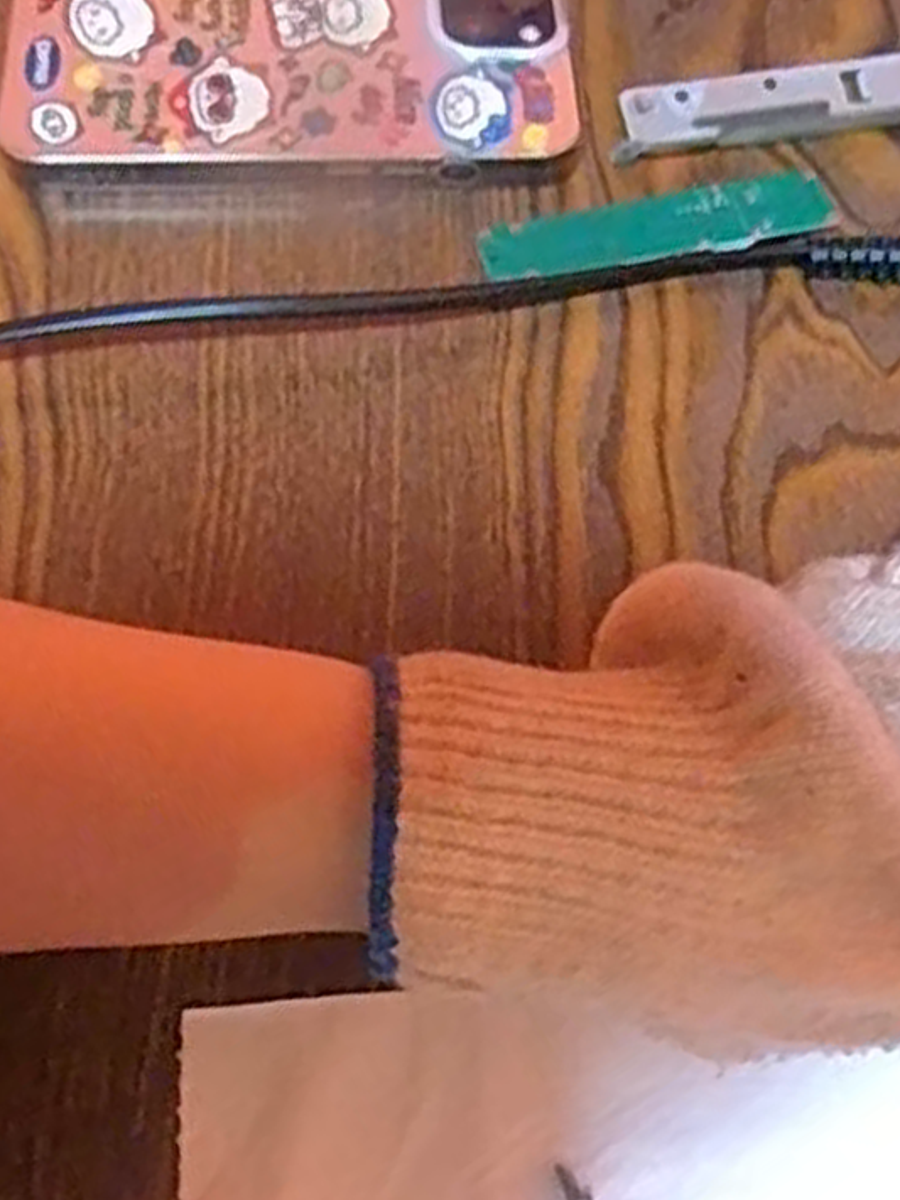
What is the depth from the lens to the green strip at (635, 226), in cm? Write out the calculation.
Opposite edges: (478, 263), (830, 197)
Actual size parallel to the image plane ~ 8.7 cm
Apparent size = sqrt((830 - 478)**2 + (263 - 197)**2) = 358 px
Focal length ~ 1310 px
Depth = focal length * actual size / apparent size = 1310 * 8.7 / 358 = 31.8 cm
